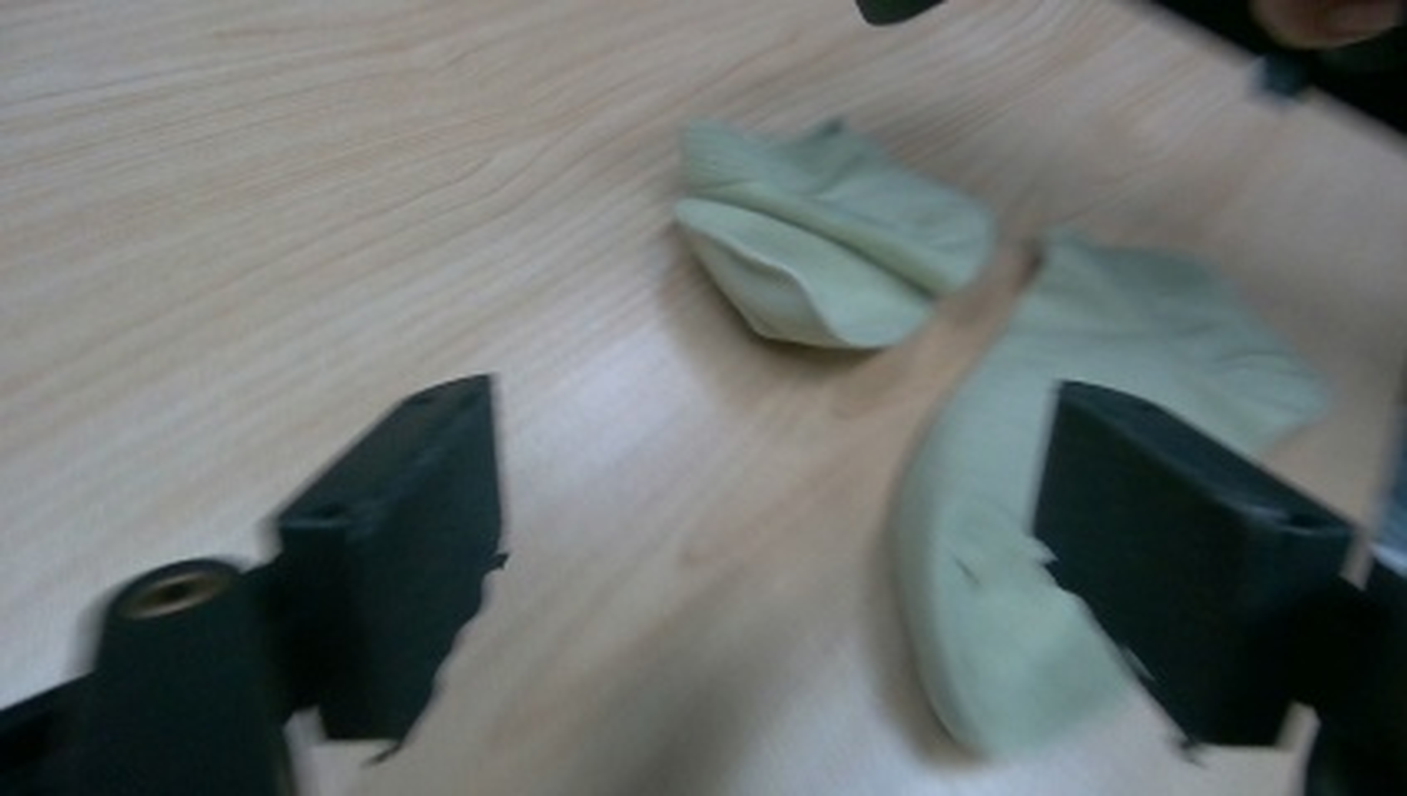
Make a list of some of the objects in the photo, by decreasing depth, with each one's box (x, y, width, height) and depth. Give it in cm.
- light green cloth: [677, 123, 319, 225], 19.8 cm
- light green cloth: [893, 232, 434, 524], 15.1 cm

